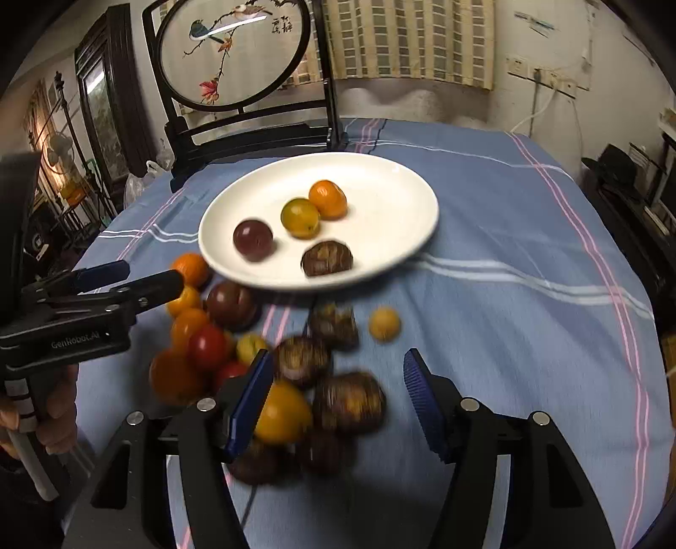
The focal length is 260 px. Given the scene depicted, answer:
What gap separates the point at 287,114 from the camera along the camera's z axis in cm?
96.3

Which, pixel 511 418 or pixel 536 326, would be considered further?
pixel 536 326

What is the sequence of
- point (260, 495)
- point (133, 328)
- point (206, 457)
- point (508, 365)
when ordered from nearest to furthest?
point (206, 457)
point (260, 495)
point (508, 365)
point (133, 328)

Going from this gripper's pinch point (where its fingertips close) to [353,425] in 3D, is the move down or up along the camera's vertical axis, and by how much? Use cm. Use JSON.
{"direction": "down", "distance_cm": 4.0}

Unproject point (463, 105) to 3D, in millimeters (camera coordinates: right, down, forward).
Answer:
(495, -727, 761)

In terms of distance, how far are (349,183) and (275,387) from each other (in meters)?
0.271

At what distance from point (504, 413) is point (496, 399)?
12 millimetres

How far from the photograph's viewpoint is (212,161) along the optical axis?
482mm

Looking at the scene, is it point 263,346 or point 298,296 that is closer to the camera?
point 263,346

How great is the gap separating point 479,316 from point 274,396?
0.523 feet

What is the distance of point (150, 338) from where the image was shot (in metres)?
0.202

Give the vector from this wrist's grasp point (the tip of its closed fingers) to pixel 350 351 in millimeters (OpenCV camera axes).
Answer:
(6, 9, 50)

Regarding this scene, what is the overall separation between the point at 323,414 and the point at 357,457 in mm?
36

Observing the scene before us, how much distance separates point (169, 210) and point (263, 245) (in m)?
0.251

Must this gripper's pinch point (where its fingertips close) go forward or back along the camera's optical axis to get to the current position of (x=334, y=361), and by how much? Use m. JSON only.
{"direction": "forward", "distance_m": 0.047}

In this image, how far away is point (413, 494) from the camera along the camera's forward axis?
0.111m

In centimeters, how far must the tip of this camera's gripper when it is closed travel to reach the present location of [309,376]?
3.7

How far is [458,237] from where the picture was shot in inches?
9.55

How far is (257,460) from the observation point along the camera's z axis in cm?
11.3

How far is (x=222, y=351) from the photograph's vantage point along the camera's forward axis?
15.3cm

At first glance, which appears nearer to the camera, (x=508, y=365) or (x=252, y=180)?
(x=508, y=365)

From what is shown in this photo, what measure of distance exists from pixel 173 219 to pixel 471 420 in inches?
17.18

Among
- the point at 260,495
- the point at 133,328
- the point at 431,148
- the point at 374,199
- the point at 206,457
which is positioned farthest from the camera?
the point at 431,148

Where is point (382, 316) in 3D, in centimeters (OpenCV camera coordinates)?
(2.9, 2.0, 17.5)

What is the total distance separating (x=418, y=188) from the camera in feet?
0.890

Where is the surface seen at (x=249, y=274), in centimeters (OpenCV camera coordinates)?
(-8.2, -1.2, 22.7)

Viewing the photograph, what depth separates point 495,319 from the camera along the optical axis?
0.586 ft
